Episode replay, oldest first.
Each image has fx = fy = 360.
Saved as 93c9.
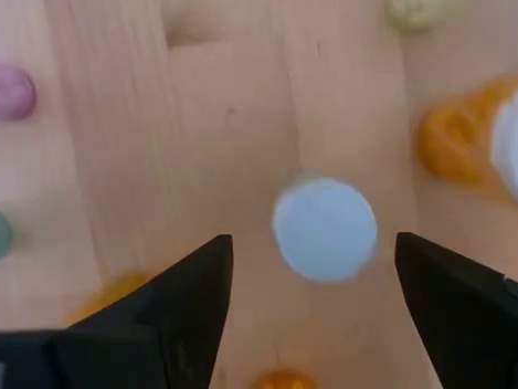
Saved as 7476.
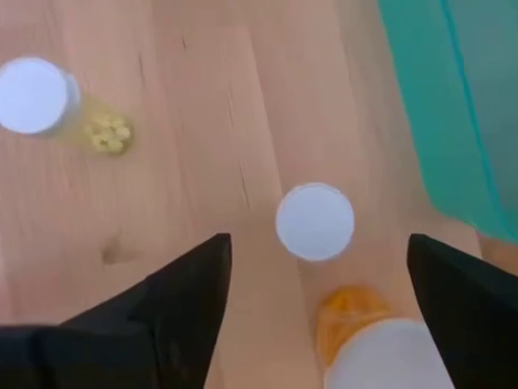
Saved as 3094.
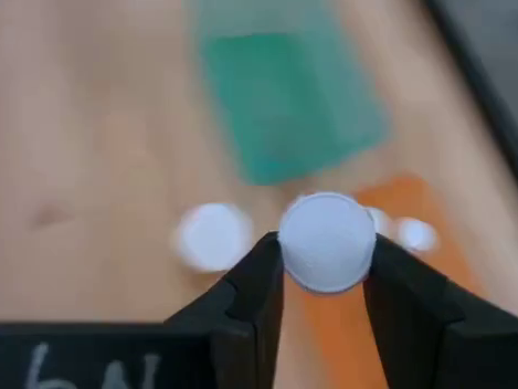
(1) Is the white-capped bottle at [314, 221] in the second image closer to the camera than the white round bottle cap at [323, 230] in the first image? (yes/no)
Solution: No.
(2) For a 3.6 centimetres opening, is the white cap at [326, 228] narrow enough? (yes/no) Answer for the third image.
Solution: Yes.
